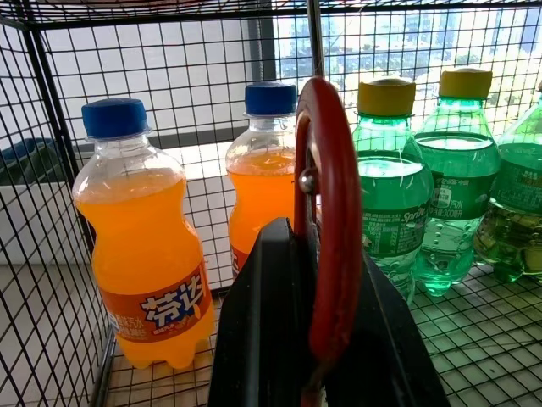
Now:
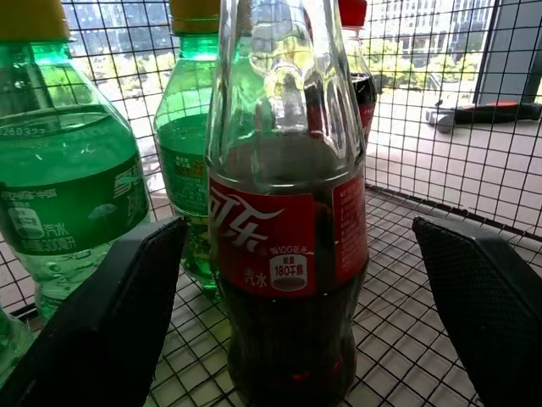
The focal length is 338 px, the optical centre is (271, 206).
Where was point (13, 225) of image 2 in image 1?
[432, 198]
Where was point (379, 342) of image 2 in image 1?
out of view
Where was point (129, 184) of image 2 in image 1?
[494, 184]
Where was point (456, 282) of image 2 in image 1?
on the gripper
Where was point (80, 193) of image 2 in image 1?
[478, 186]
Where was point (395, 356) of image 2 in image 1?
out of view
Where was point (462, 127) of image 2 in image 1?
out of view
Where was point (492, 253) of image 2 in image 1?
on the gripper
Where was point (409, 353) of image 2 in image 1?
out of view
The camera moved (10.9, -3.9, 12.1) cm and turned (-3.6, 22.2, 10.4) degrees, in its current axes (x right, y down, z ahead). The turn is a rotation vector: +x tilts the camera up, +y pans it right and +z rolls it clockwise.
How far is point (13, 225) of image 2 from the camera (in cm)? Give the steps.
Same point in image 1: (432, 198)
Lens distortion: small
Without the rotation = (432, 198) rotated by (3.6, -22.2, -10.4) degrees = (286, 163)
Parallax in x = 286 - 13 = 273 px
Pixels from centre = 286 - 271 = 15 px
Depth = (focal length · move right - pixels from centre · move ahead) / parallax = (338 · 10.9 - 15 · 12.1) / 273 = (3684.2 - 181.5) / 273 = 3502.7 / 273 = 12.8 cm
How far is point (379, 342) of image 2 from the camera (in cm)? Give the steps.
Same point in image 1: out of view, so can't triangulate
Depth by eye ≈ 16.9 cm
